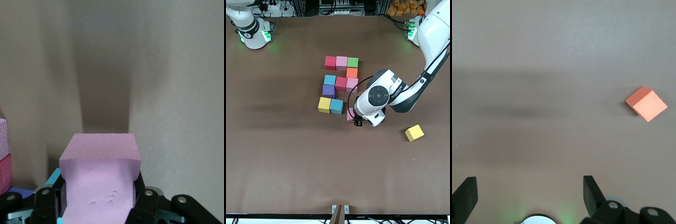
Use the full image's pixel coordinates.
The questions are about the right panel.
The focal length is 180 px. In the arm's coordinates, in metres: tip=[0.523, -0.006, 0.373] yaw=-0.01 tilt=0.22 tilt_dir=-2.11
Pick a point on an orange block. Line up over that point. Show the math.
Orange block: pixel (646, 104)
Going straight down, the gripper lands at: (552, 94)
Gap right in the picture ≈ 0.242 m
Gap up in the picture ≈ -0.013 m
Picture right, in the arm's axes = (cos(yaw), sin(yaw)) = (cos(-0.01), sin(-0.01)) = (1.000, -0.010)
Picture up, in the arm's axes = (-sin(yaw), cos(yaw)) = (0.010, 1.000)
Move = gap right × picture right + gap up × picture up = 0.242 × (1.000, -0.010) + (-0.013) × (0.010, 1.000) = (0.242, -0.015) m
New position = tip + move = (0.523, -0.006) + (0.242, -0.015) = (0.765, -0.021) m
Length of the move = √(0.242² + (-0.015)²) = 0.242 m
Lined up already (within 0.02 m)? 0.242 ≥ 0.02, so no
